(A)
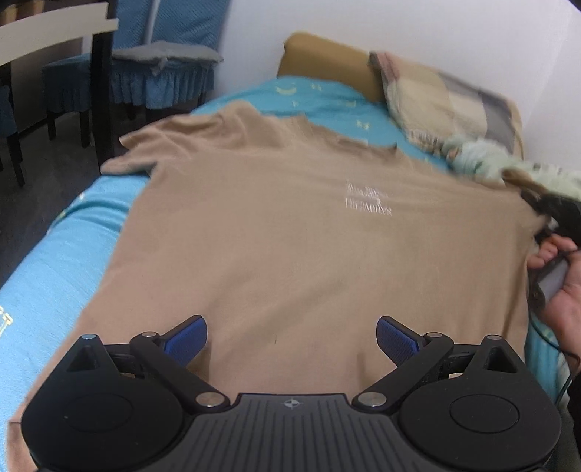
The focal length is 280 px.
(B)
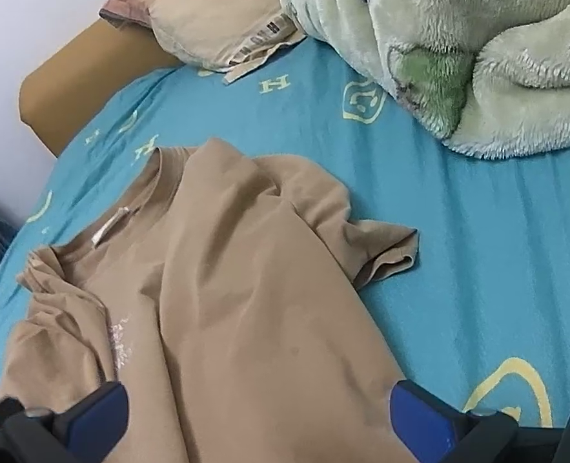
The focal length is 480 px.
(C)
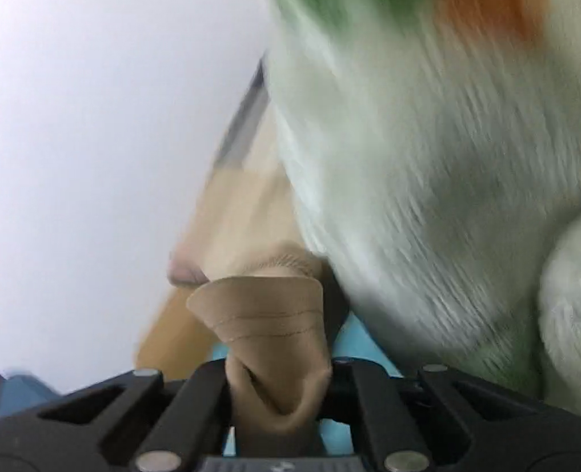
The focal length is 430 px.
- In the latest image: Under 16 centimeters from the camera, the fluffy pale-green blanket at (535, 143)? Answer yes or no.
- Yes
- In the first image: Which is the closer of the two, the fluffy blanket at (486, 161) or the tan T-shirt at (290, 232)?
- The tan T-shirt
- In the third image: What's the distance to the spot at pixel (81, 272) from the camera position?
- 105.4 centimeters
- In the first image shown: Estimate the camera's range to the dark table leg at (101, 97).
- 55.4 centimeters
